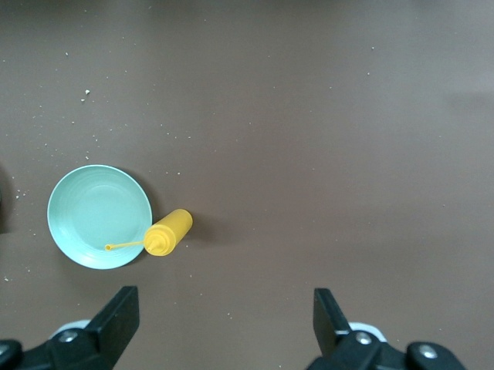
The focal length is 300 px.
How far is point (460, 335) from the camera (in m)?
0.587
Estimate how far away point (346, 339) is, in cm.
10.5
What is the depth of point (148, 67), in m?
0.549
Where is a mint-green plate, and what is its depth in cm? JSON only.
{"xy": [99, 216], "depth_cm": 57.3}
